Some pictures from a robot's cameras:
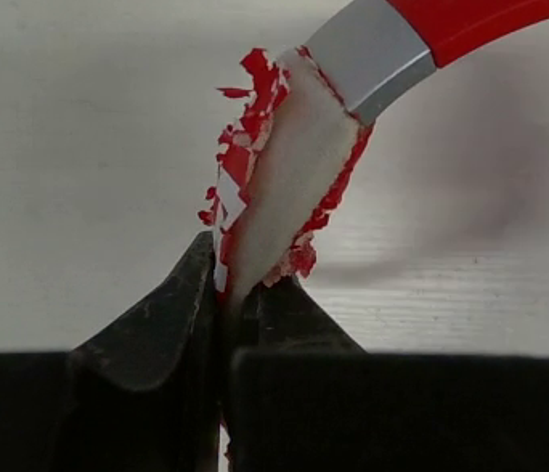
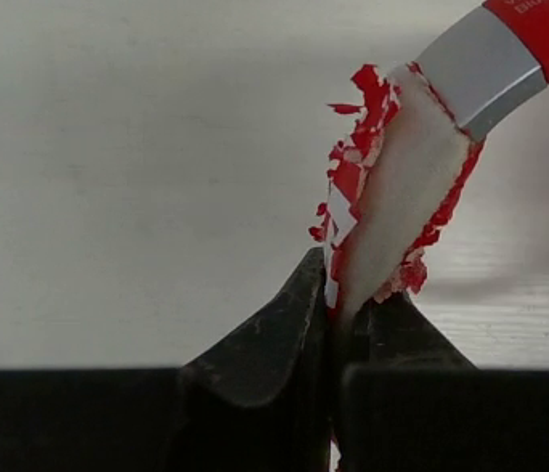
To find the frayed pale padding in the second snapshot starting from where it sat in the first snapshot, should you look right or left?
Right.
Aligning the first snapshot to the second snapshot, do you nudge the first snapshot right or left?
Right.
